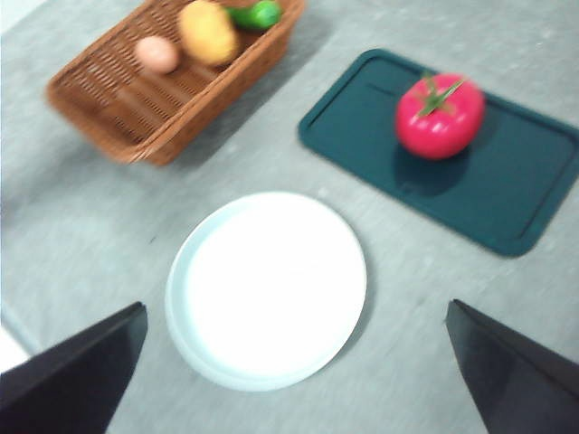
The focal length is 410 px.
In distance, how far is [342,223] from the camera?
394 millimetres

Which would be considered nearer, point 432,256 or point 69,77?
point 432,256

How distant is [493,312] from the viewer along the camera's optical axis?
35.0 cm

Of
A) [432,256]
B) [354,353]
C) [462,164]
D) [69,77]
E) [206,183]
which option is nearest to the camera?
[354,353]

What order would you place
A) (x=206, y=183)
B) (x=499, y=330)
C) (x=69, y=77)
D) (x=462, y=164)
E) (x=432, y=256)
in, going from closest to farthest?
1. (x=499, y=330)
2. (x=432, y=256)
3. (x=462, y=164)
4. (x=206, y=183)
5. (x=69, y=77)

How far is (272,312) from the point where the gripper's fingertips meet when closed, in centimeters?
26.3

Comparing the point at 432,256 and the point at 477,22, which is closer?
the point at 432,256

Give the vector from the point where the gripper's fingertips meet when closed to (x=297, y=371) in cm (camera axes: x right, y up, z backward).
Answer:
(-0.1, -10.2, -22.2)

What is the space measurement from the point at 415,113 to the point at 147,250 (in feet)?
0.997

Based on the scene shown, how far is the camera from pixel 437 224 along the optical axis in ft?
1.292

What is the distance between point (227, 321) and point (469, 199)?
0.850ft

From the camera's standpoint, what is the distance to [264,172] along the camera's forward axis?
455 millimetres

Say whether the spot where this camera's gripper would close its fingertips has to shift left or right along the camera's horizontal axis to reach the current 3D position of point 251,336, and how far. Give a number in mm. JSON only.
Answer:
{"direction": "left", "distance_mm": 42}

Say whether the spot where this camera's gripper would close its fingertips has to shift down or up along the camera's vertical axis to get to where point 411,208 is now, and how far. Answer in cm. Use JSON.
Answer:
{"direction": "up", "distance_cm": 3.7}

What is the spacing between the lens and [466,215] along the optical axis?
1.274 feet

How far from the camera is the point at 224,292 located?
395mm

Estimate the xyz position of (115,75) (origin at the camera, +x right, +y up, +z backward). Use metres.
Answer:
(-0.233, 0.180, -0.526)

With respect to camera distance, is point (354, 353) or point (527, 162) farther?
point (527, 162)

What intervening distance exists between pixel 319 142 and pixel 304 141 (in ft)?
0.056

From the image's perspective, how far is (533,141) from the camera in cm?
41.3

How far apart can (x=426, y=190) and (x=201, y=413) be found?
11.55 inches

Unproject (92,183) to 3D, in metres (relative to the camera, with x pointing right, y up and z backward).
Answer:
(-0.243, 0.039, -0.489)

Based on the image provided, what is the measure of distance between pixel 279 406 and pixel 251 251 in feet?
0.470

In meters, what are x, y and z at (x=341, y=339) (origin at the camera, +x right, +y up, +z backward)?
(0.038, -0.105, -0.345)

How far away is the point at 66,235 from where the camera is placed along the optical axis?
0.461m

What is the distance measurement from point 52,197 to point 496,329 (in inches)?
20.45

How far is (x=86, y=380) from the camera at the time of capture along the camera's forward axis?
9.3 centimetres
